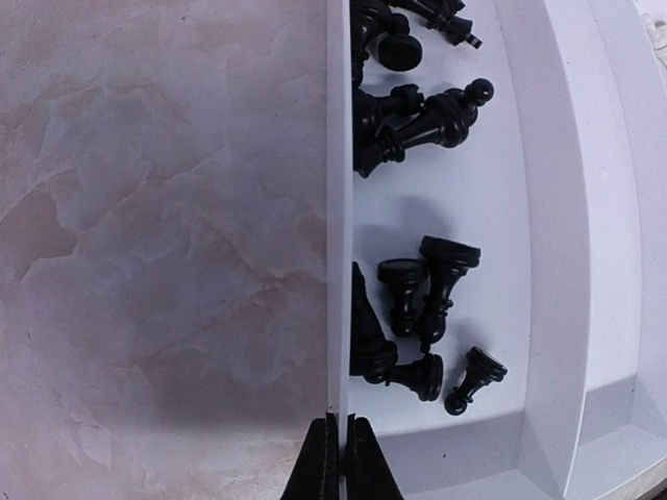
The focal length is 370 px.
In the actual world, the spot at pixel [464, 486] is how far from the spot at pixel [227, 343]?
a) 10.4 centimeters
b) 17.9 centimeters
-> a
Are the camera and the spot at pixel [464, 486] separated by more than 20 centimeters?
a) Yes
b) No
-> b
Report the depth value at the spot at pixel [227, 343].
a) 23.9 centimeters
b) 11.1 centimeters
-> b
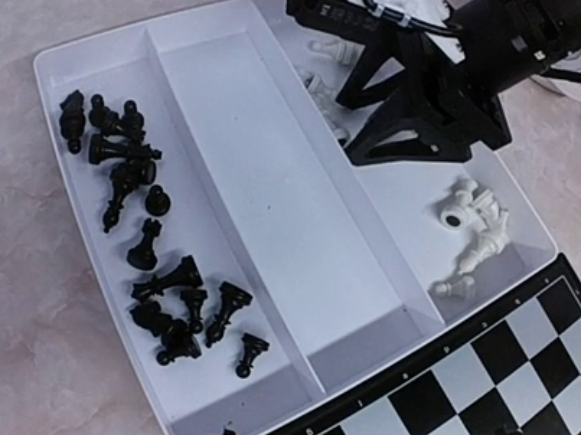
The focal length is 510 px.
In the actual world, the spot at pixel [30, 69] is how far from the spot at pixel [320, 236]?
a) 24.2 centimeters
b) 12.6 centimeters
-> a
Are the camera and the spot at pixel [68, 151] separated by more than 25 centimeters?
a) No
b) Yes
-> b
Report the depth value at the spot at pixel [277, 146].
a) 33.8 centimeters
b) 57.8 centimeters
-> a
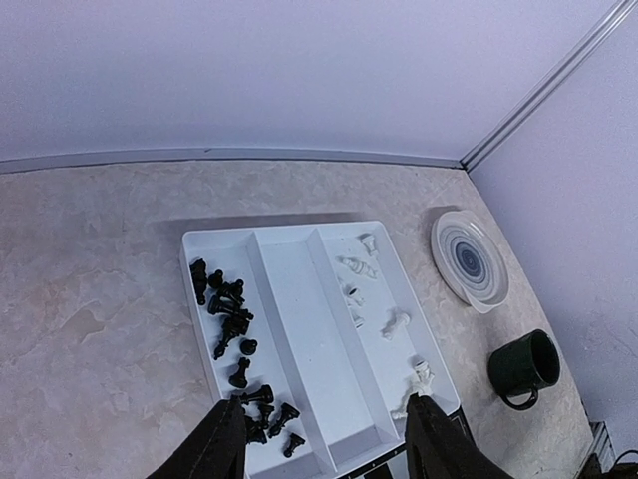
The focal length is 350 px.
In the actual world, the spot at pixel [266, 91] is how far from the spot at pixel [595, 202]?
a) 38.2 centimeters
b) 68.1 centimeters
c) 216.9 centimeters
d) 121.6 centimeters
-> b
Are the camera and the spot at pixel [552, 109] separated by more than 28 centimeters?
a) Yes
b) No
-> a
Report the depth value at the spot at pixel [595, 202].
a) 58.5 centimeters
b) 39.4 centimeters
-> a
